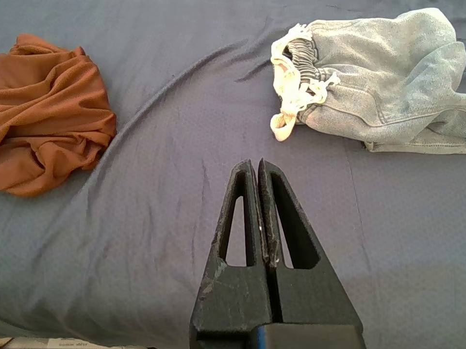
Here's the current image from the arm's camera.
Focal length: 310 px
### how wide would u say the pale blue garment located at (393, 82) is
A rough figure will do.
Roughly 200 millimeters.

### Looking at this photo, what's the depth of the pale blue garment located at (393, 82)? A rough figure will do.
Roughly 355 millimeters.

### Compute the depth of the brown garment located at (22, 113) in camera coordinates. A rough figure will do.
Roughly 382 millimeters.

